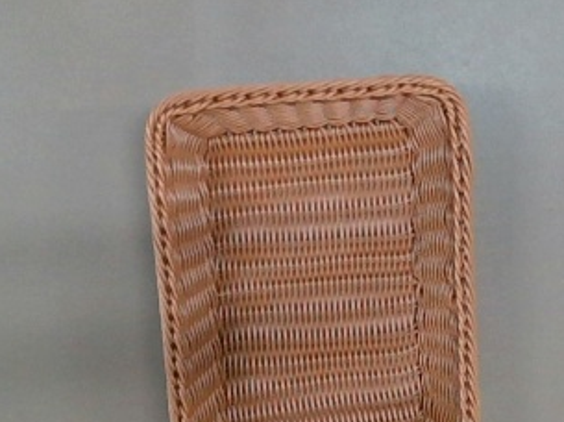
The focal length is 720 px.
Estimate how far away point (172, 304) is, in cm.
55.3
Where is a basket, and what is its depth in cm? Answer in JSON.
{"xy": [313, 202], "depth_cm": 59.0}
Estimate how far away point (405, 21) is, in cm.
57.7
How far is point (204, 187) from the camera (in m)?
0.585
